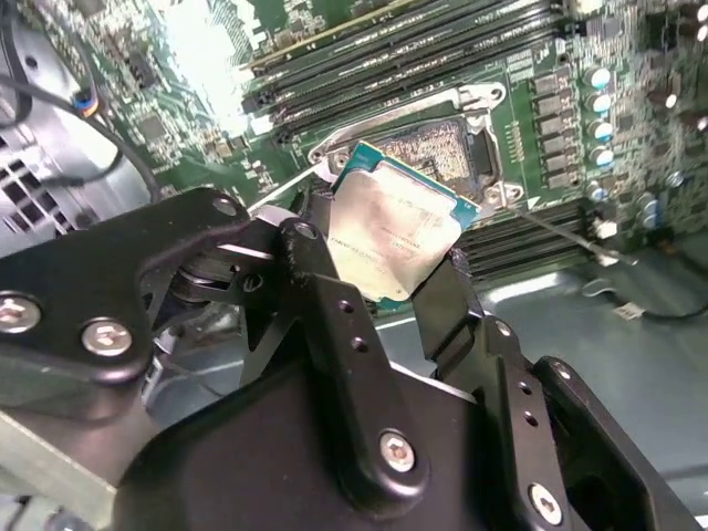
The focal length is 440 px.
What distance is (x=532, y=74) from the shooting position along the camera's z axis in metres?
0.20

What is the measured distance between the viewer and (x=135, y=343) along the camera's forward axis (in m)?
0.06

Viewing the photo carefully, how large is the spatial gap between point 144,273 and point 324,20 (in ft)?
0.54

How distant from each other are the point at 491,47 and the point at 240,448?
202mm

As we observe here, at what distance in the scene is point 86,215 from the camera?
10.73 inches

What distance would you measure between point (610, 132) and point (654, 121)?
0.086 ft

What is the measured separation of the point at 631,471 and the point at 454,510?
0.147ft

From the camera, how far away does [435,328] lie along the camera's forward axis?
136 mm

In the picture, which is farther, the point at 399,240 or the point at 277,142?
the point at 277,142

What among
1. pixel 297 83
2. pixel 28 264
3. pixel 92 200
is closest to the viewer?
pixel 28 264

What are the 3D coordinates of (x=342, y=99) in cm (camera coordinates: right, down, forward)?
(-0.5, -8.0, 21.3)

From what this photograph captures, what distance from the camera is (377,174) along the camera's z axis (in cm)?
13.2

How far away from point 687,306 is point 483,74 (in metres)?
0.15

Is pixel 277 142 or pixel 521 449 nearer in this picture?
pixel 521 449

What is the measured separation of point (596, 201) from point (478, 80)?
0.306ft

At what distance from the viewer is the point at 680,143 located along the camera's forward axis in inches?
8.74

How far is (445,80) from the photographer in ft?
0.68

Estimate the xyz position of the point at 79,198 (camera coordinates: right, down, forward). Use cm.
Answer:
(-16.6, -3.9, 26.5)

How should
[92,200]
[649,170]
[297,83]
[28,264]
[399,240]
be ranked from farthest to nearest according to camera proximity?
[92,200]
[649,170]
[297,83]
[399,240]
[28,264]

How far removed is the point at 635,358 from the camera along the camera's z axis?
0.21 m

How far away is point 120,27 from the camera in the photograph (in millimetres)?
198

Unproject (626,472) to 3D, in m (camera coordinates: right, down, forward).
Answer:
(0.055, 0.042, 0.086)

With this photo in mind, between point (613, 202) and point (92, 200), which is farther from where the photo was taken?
point (92, 200)
